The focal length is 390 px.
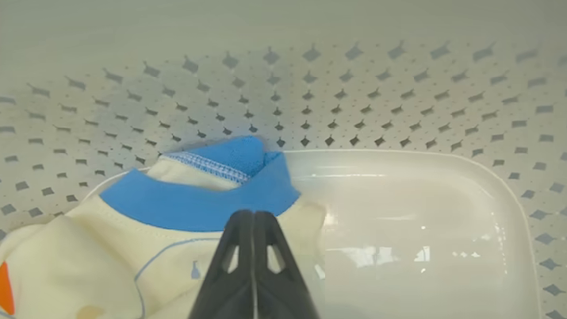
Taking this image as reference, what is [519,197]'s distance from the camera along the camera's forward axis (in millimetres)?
196

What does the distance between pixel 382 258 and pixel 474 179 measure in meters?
0.059

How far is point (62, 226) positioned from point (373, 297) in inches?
5.78

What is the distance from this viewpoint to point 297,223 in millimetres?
170

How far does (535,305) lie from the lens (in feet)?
0.634

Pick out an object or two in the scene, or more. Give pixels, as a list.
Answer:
- small cream plastic basket [455, 72]
- clothes [83, 271]

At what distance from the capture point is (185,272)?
166 mm

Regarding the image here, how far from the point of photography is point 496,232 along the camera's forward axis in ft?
0.652

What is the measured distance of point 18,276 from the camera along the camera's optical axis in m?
0.144

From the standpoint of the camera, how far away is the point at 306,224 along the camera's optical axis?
0.172m

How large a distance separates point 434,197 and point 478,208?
0.023 m

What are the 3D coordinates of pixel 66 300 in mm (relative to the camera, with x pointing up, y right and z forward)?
(-56, -86, 143)

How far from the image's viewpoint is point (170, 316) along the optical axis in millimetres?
152

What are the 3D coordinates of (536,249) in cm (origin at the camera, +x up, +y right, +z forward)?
(-4.4, 12.2, 19.4)

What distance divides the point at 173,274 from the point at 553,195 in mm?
177
